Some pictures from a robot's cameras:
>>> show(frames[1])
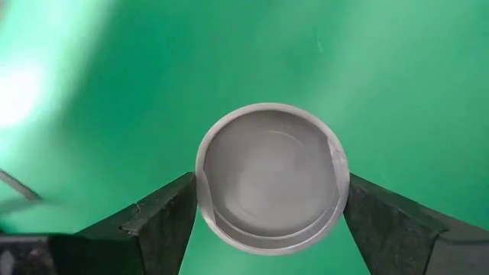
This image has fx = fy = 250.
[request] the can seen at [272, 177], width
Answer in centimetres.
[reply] 6 cm
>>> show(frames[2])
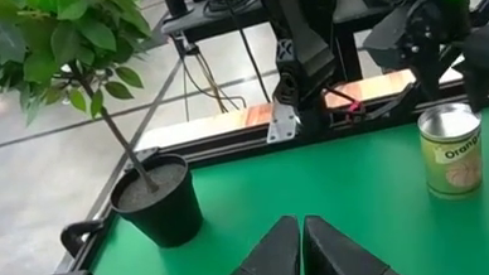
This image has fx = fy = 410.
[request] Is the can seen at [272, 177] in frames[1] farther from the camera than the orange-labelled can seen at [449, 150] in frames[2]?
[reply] no
